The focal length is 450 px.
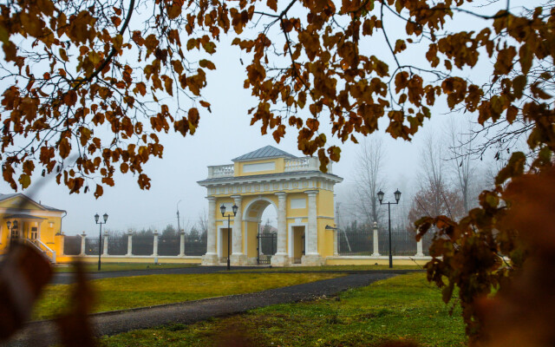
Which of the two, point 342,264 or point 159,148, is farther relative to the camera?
point 342,264

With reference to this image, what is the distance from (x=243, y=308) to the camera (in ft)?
26.6

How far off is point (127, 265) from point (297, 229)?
11.9 m

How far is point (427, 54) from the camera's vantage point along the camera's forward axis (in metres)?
4.35

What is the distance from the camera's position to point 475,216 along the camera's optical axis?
2172mm

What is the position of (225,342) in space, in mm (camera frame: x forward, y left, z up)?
(552, 64, -206)

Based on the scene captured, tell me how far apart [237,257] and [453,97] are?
27.4 m

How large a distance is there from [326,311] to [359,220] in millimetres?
46655

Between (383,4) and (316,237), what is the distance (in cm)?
2459

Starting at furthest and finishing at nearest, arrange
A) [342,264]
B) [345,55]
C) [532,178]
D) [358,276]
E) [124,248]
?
[124,248] → [342,264] → [358,276] → [345,55] → [532,178]

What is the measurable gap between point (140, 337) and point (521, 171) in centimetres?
504

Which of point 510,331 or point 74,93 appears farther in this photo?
point 74,93

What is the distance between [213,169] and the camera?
109 feet

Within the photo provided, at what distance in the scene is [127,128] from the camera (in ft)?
20.2

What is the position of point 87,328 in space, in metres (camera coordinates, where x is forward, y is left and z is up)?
(0.54, 0.23, -0.18)

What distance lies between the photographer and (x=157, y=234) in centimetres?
3566

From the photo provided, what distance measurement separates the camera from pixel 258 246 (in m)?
31.3

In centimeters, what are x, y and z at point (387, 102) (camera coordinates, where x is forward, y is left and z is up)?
(399, -97, 62)

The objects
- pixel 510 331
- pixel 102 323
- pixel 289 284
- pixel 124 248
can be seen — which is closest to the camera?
pixel 510 331

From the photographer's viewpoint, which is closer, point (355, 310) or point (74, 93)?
point (74, 93)

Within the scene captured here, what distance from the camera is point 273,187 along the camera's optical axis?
30.1 meters

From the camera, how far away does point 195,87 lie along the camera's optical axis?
16.1 ft

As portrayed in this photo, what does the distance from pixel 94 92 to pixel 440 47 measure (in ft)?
12.8
